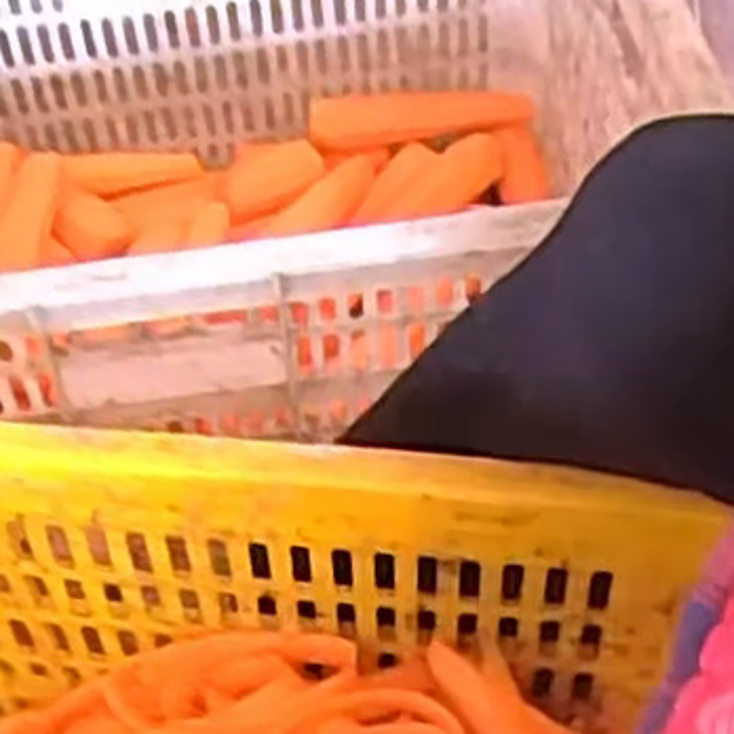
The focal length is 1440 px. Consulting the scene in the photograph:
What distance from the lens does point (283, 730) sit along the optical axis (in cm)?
56.8

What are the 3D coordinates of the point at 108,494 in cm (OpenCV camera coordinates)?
(-9.8, 4.8, 54.5)

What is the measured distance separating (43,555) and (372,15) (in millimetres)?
479

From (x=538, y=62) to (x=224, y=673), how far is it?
0.528m

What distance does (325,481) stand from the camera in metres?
0.529

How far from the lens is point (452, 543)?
1.777 ft

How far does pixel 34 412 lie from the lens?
0.682 m

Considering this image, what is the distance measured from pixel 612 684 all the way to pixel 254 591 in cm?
15.4

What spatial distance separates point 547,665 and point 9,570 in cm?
22.7

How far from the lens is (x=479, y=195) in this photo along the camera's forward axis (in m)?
0.962

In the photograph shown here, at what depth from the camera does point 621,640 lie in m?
0.591

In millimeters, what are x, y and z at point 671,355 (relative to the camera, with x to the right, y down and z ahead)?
(90, -4, 439)

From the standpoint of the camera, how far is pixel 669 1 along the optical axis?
2.273 feet

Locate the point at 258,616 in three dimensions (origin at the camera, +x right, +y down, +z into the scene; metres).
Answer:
(-0.046, 0.105, 0.612)

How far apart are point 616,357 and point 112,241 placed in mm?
548

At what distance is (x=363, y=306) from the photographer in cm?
65.1

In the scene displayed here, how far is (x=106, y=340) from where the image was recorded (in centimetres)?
65.5
